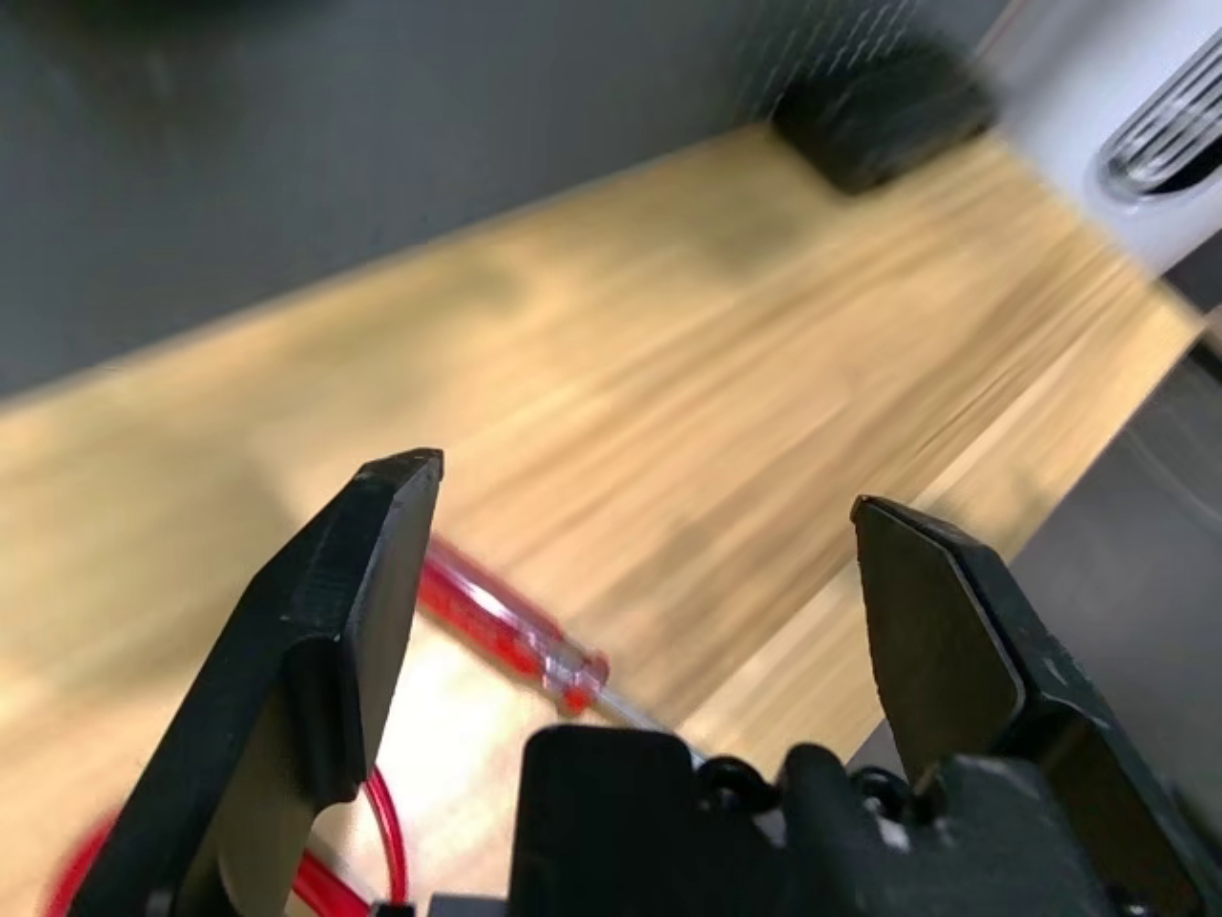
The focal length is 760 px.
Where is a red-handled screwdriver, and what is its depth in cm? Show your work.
Position in the image: (464, 597)
Edge pixels: (522, 675), (558, 625)
Size in the image = √((558 - 522)² + (675 - 625)²) = 62 px
True size ≈ 2.2 cm
Distance = focal length · true size / size in the image = 760 · 2.2 / 62 = 27.0 cm
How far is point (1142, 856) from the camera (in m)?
0.068
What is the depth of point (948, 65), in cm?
52.3
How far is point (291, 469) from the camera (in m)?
0.295
